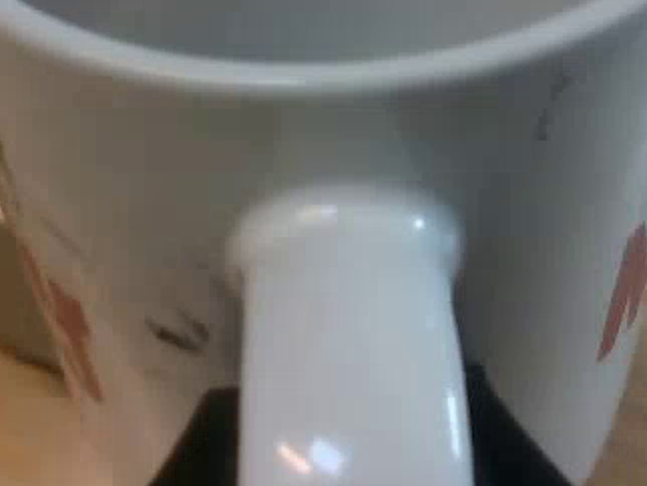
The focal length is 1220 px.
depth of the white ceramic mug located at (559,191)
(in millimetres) It's 113 millimetres away.
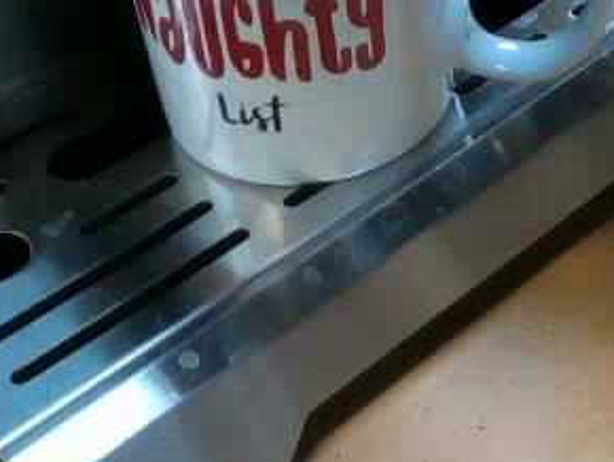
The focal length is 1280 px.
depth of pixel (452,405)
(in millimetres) It's 341 millimetres away.
